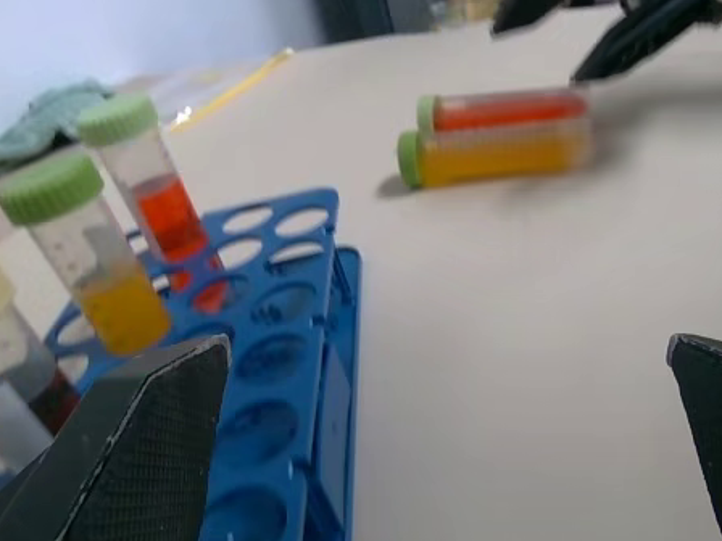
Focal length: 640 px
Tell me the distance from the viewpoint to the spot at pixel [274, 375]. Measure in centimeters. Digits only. 22.4
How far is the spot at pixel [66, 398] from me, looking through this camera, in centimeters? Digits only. 19.9
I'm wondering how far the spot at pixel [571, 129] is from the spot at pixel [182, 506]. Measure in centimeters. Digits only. 35.2
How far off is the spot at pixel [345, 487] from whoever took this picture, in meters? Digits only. 0.215
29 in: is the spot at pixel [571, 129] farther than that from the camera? no
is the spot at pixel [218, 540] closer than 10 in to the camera yes
